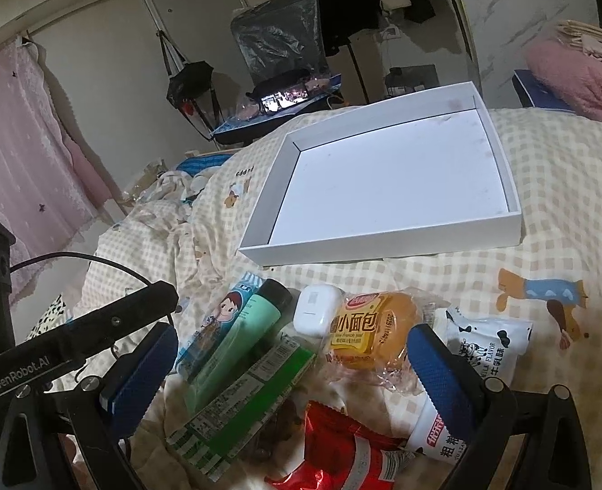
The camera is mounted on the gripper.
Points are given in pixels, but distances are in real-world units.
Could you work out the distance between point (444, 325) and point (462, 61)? 1.730 meters
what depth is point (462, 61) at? 1.149 meters
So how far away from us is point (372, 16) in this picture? 1.217 meters
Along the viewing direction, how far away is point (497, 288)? 0.146 meters
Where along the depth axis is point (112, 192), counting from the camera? 1.237 meters
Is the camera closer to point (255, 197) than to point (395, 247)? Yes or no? No
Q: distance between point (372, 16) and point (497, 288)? 1.794 meters
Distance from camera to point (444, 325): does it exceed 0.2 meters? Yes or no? No
